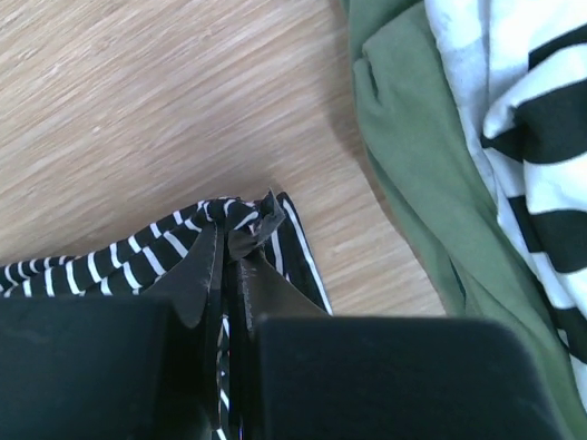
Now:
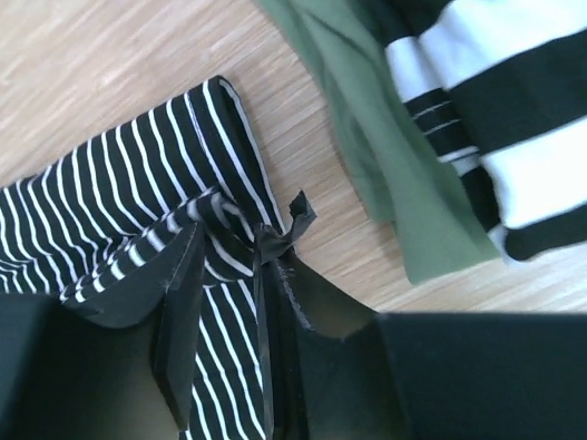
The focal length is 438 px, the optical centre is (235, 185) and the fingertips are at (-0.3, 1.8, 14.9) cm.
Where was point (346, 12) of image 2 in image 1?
[512, 283]
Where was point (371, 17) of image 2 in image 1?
[536, 291]
